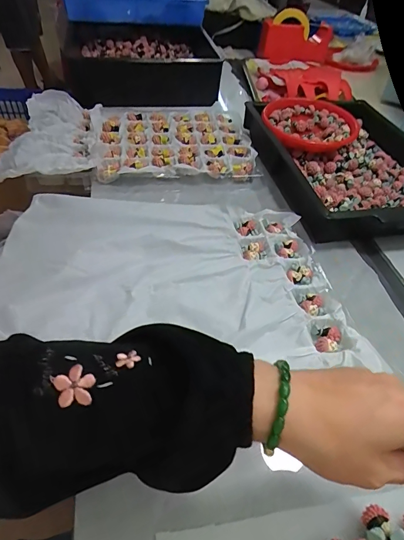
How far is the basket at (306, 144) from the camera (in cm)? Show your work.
Opposite edges: (261, 119), (359, 132)
True size ≈ 19.2 cm
Apparent size = √((359 - 261)² + (132 - 119)²) = 99 px
Focal length ≈ 350 px
Depth = focal length × true size / apparent size = 350 × 19.2 / 99 = 67.9 cm
